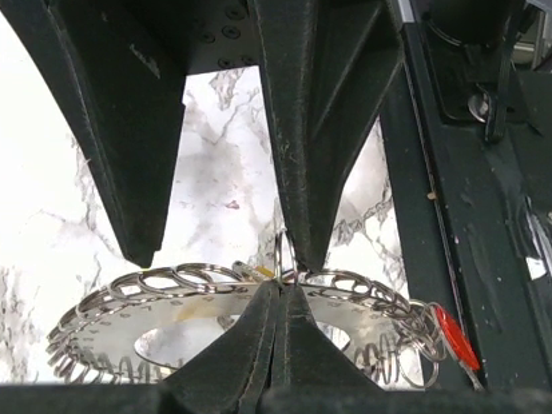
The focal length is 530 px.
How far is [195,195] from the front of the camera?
0.346 metres

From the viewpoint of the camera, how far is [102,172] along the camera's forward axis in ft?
0.527

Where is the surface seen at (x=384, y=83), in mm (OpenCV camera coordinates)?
(35, -40, 169)

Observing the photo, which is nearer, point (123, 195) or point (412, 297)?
point (123, 195)

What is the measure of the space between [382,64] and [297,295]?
83 mm

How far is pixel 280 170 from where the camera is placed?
5.39 inches

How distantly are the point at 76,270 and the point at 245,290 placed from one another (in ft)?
0.628

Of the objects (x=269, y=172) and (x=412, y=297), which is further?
(x=269, y=172)

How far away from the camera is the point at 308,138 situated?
136 millimetres

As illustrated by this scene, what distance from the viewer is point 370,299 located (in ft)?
0.529

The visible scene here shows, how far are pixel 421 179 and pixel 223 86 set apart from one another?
0.528 ft

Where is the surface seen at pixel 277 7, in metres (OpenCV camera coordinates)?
(0.000, -0.046, 0.123)

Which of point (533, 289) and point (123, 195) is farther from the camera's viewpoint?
point (533, 289)

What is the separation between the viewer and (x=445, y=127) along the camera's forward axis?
0.393 metres

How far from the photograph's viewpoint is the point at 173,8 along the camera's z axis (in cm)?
17.4

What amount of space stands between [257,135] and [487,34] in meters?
0.199

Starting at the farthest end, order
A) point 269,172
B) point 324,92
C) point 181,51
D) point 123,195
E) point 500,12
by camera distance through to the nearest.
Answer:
point 500,12, point 269,172, point 181,51, point 123,195, point 324,92

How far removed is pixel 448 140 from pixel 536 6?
0.183 metres

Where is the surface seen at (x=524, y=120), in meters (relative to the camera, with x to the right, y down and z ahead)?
(0.193, -0.067, 0.398)

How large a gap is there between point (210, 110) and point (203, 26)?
0.203m

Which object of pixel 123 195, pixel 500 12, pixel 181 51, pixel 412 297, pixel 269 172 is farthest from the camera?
pixel 500 12

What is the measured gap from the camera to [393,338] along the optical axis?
7.06 inches

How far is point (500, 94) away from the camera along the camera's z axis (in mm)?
393
